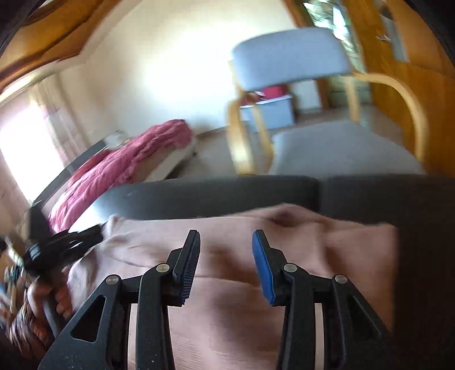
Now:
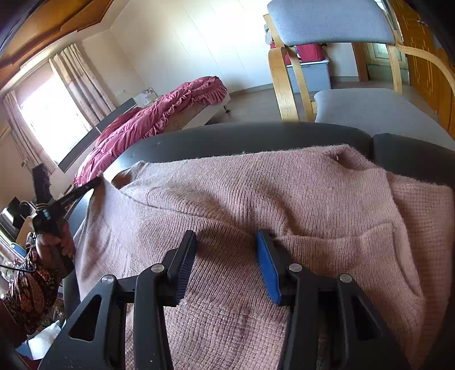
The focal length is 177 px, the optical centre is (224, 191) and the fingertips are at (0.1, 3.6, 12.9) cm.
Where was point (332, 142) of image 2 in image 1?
[279, 194]
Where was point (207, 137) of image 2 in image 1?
[171, 193]
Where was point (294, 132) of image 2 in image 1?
[247, 188]
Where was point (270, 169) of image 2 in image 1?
[220, 232]
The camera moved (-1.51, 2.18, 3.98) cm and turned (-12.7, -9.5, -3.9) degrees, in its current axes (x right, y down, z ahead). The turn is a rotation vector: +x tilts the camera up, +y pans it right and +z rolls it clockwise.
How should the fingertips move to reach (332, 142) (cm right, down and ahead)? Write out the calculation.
Same point in image 1: (279, 194)
Lens distortion: too large to triangulate
Estimated depth ≈ 19.1 cm
Right of the camera ≈ 13.9 cm
Down from the camera ≈ -6.4 cm
From the fingertips = (right, down, depth) - fingertips = (13.9, -6.4, 19.1) - (0.1, 3.6, 12.9) = (13.8, -10.0, 6.2) cm
Would the fingertips close on that exact spot? no
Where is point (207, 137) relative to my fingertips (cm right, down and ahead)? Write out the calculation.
Same point in image 1: (171, 193)
Lens distortion: too large to triangulate
Estimated depth ≈ 35.0 cm
Right of the camera ≈ -3.5 cm
Down from the camera ≈ -11.0 cm
From the fingertips = (right, down, depth) - fingertips = (-3.5, -11.0, 35.0) - (0.1, 3.6, 12.9) = (-3.6, -14.6, 22.1) cm
Would the fingertips close on that exact spot? no
